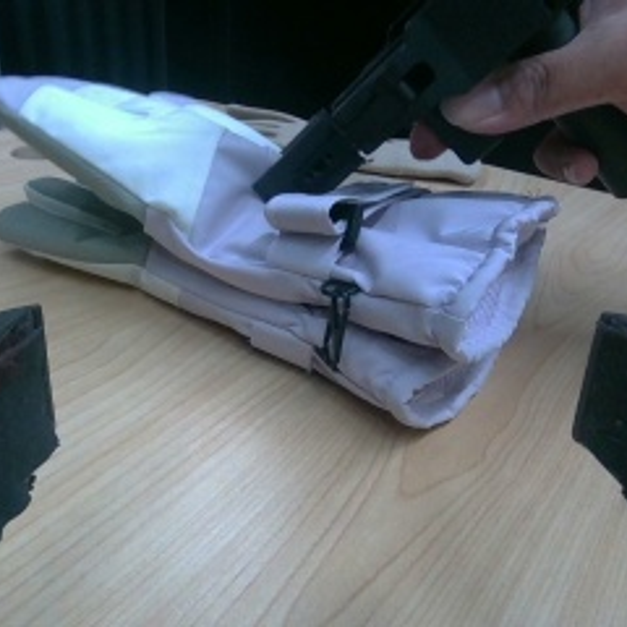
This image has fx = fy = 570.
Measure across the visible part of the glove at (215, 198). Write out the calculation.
True size: about 20.0 cm
Edges: (41, 150), (529, 287)
Size in the image = sqrt((529 - 41)^2 + (287 - 150)^2) = 507 px
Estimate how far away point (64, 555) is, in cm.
14.5
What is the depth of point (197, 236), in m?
0.227
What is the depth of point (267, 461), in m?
0.177
